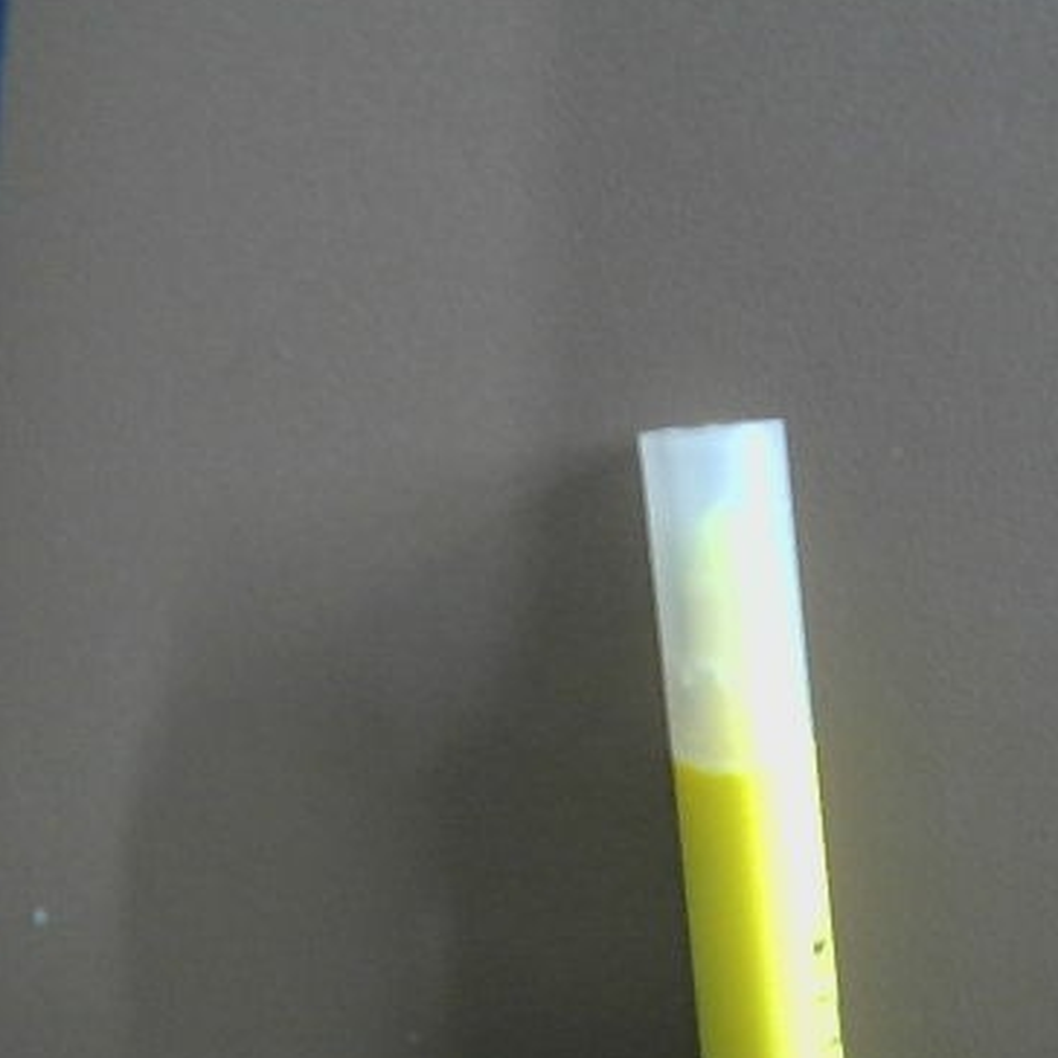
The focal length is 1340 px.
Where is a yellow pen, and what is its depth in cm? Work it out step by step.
Location: (716, 481)
Edge pixels: (681, 817), (817, 804)
Span in pixels = sqrt((817 - 681)^2 + (817 - 804)^2) = 137 px
Real span: about 1.5 cm
Depth = focal length * real span / span in pixels = 1340 * 1.5 / 137 = 14.7 cm
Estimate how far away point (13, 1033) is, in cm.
15.6
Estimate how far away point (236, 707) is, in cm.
15.3
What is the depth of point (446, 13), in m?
0.148
